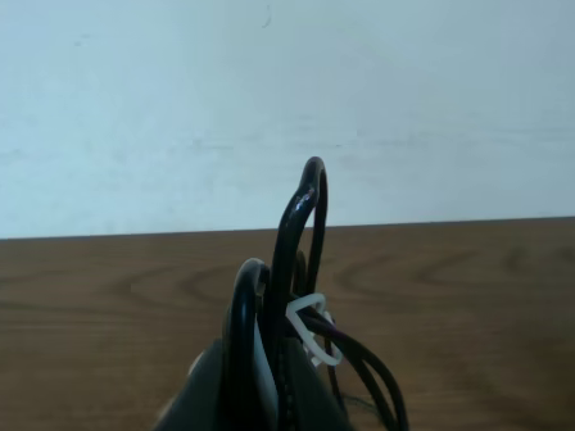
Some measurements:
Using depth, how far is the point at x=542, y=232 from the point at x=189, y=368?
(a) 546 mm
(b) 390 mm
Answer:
a
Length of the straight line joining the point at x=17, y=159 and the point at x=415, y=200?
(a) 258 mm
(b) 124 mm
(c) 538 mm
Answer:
c
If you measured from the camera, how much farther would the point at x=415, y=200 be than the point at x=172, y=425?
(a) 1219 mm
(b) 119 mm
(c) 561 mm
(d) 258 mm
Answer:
c
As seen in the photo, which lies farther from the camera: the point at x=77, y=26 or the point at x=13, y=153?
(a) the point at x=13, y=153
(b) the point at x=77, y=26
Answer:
a
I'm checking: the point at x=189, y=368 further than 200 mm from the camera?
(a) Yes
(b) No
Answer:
a
